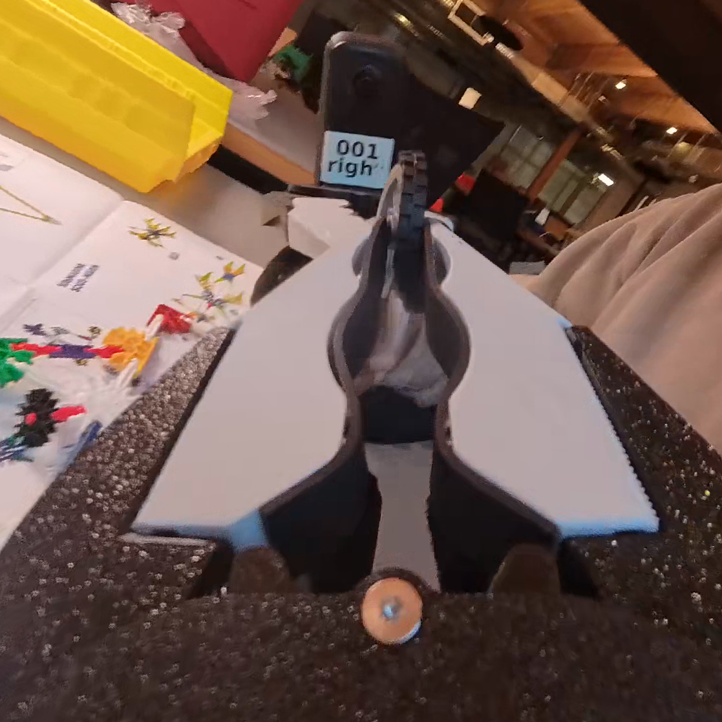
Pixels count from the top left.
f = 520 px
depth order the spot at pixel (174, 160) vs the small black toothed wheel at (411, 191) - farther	The spot at pixel (174, 160).
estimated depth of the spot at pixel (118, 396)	258 mm.
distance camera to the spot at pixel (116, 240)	390 mm.
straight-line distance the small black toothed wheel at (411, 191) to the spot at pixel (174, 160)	411 mm.
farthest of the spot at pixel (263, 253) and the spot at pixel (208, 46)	The spot at pixel (208, 46).
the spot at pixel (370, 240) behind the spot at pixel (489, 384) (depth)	36 mm.
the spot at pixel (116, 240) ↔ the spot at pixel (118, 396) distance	182 mm.
